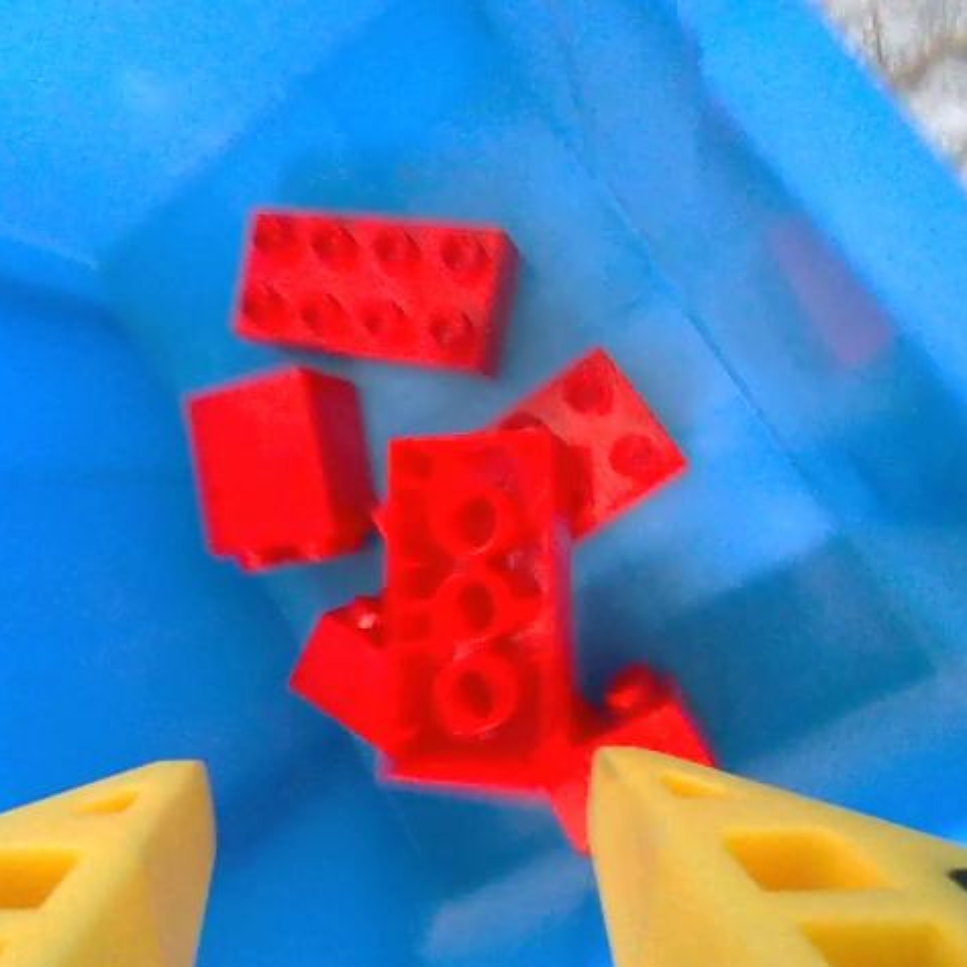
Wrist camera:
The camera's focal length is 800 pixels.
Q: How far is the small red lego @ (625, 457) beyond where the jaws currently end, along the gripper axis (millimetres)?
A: Around 83 mm.
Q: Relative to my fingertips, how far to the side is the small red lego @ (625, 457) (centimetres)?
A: Right by 4.8 cm.
